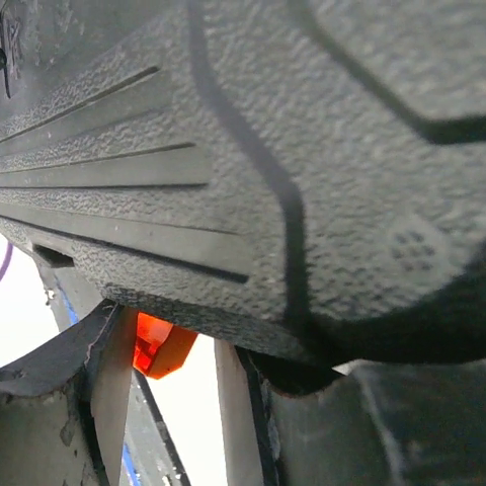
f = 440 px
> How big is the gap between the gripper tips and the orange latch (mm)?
22
